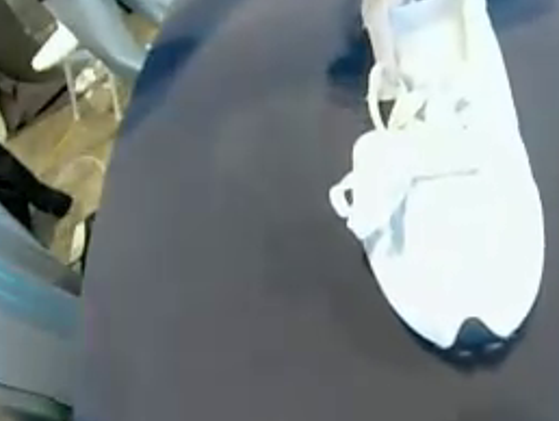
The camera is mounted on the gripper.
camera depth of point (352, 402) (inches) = 9
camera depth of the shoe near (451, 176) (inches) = 8
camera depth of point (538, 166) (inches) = 10
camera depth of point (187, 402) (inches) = 11
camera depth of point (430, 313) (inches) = 8
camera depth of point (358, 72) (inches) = 15
